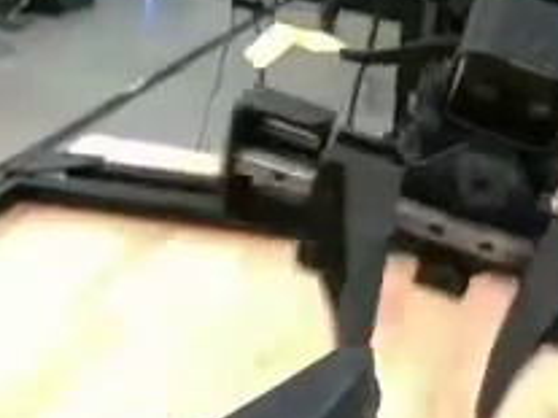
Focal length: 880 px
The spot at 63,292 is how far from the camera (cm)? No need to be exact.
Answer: The depth is 68cm.
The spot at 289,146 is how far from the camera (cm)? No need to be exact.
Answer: The depth is 33cm.
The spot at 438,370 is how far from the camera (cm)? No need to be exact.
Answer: The depth is 59cm.
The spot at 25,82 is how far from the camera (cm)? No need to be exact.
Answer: The depth is 400cm.
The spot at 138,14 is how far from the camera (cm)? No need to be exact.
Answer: The depth is 523cm.
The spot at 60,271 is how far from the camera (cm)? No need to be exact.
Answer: The depth is 71cm.
